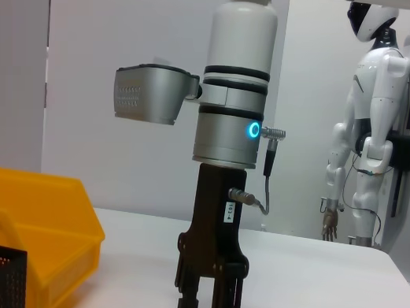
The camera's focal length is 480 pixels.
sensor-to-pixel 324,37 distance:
225cm
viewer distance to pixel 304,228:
241cm
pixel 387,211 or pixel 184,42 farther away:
pixel 387,211
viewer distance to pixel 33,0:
78cm
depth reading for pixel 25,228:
53cm
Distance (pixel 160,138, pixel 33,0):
30cm
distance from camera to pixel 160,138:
82cm
